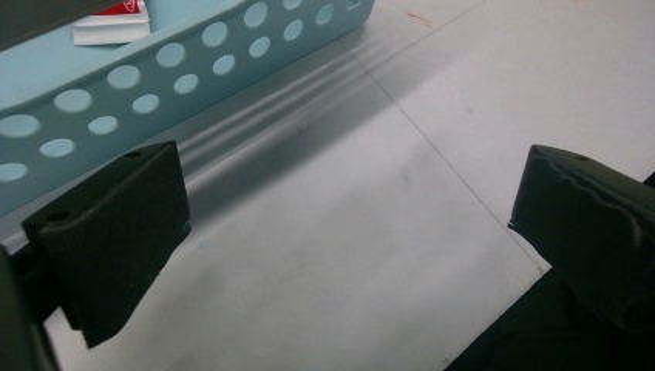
**Of the point at x=354, y=200 and the blue basket at x=155, y=76, which sits deeper in the scene? Reply in plain English.**
The point at x=354, y=200, by depth.

**Could you estimate how far the point at x=280, y=211 is from the camera, in inches? Reply in plain English.**
Looks like 5.0 in.

**What's the z-distance of the point at x=125, y=241 from the camera, in inches? Reply in plain English.**
Somewhere near 2.6 in.

